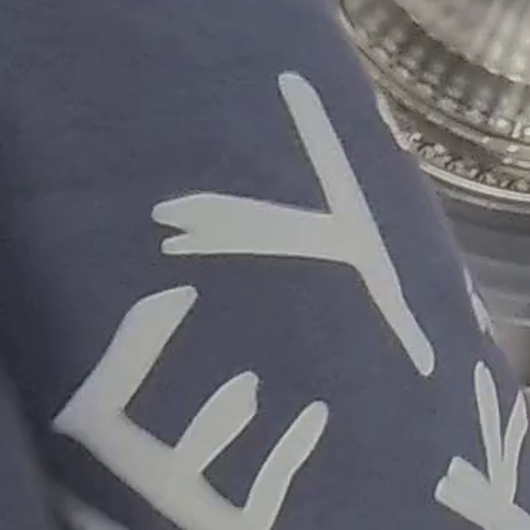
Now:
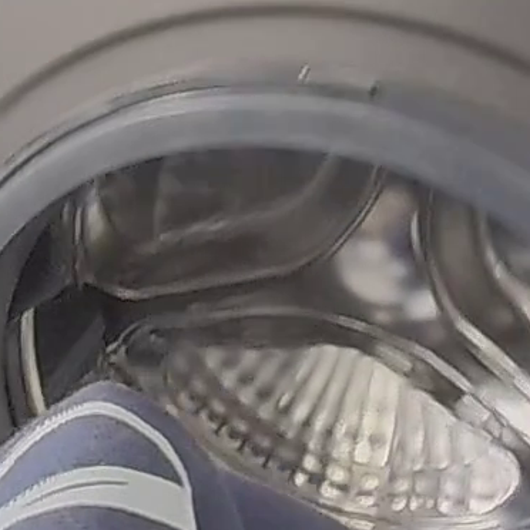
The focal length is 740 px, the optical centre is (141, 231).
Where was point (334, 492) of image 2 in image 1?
[510, 106]
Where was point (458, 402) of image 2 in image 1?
out of view
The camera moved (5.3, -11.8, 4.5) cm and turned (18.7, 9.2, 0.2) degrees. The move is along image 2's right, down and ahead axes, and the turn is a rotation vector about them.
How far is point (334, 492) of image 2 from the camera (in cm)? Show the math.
Match in image 1: (510, 106)
Lens distortion: too large to triangulate
Depth ≈ 56.3 cm
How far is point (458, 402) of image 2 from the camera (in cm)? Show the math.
Match in image 1: out of view, so can't triangulate
Depth ≈ 50.9 cm
